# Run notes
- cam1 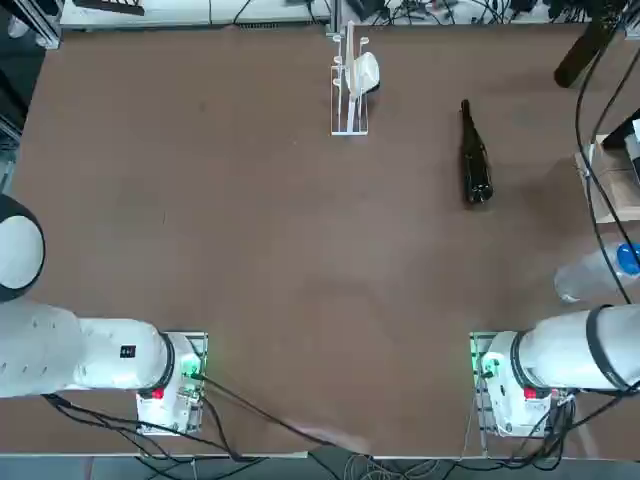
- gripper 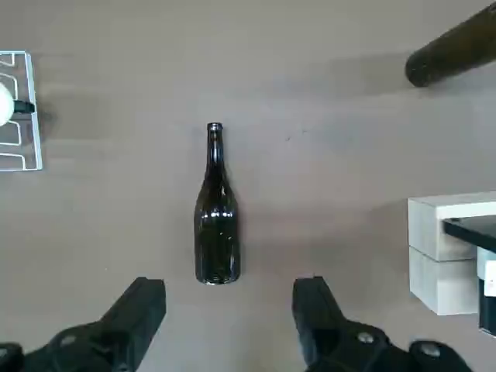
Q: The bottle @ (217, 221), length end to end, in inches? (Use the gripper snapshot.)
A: 11.7
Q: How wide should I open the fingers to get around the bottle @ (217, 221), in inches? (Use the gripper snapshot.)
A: 3.0
